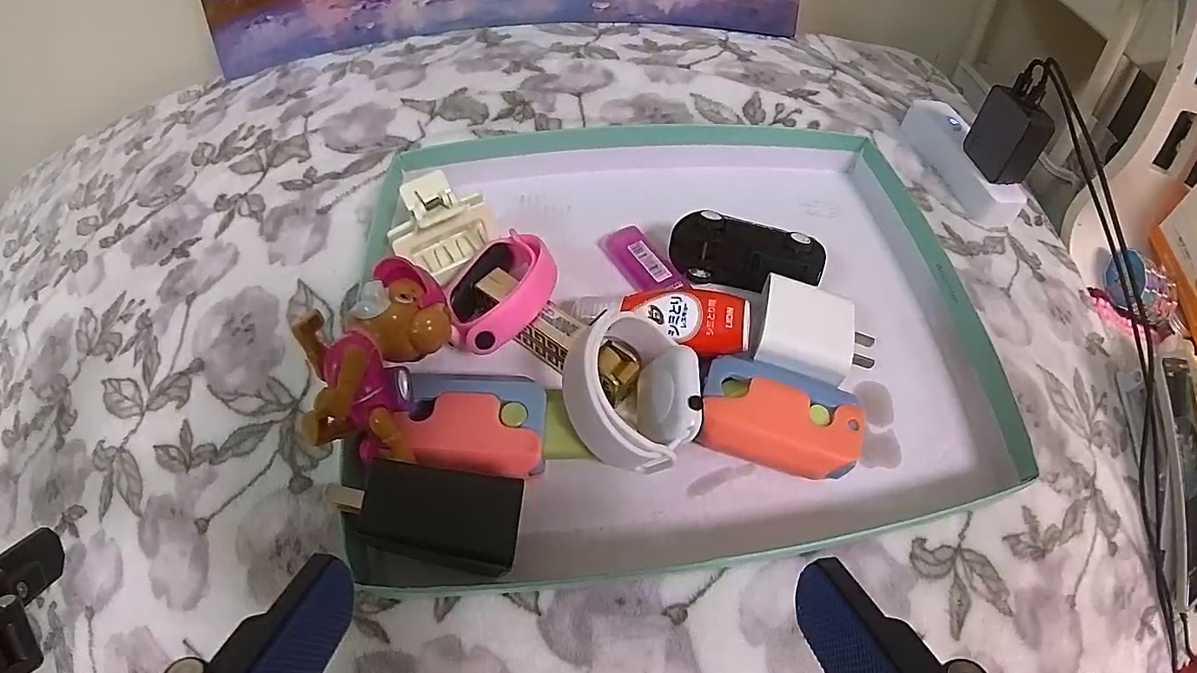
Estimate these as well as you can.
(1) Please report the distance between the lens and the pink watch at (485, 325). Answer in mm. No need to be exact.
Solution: 208 millimetres or so.
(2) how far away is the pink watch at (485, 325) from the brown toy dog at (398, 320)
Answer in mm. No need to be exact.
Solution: Roughly 36 millimetres in a straight line.
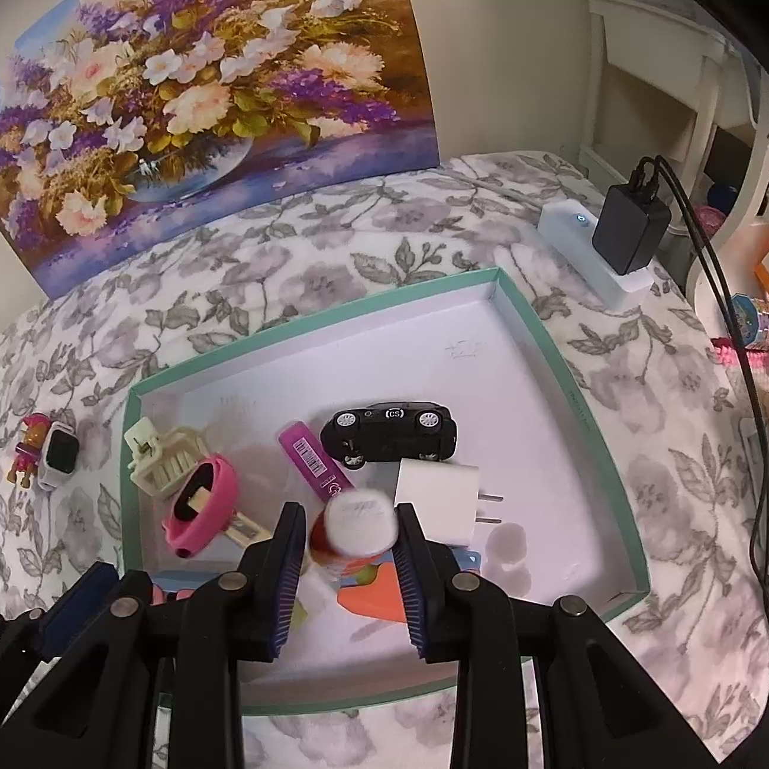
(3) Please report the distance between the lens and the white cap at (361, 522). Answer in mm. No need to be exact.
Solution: 105 millimetres or so.
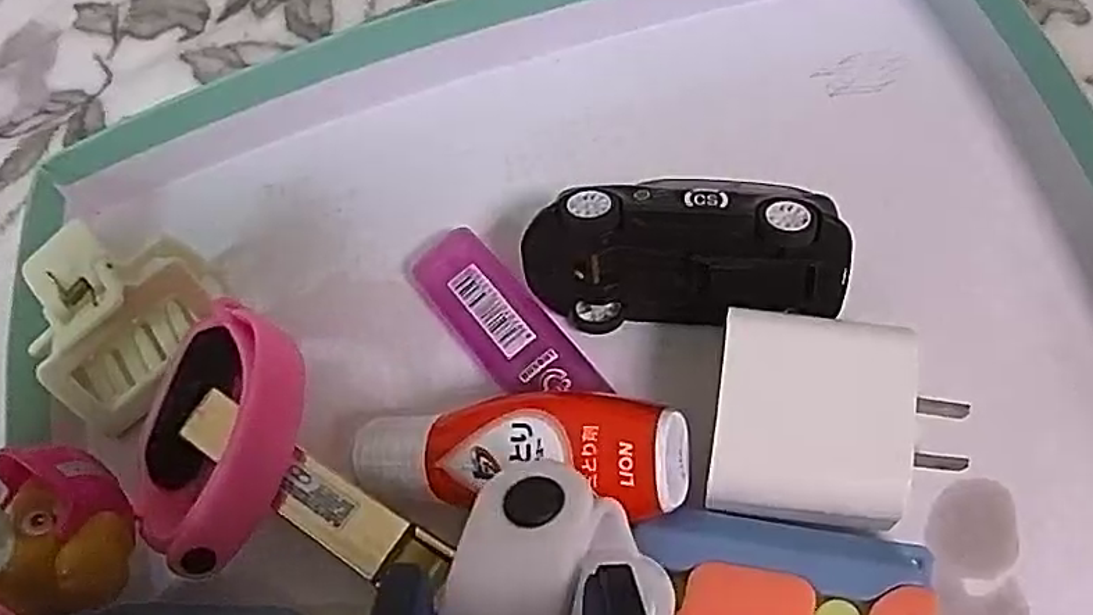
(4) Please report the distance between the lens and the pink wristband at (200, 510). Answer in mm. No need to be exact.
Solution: 178 millimetres or so.
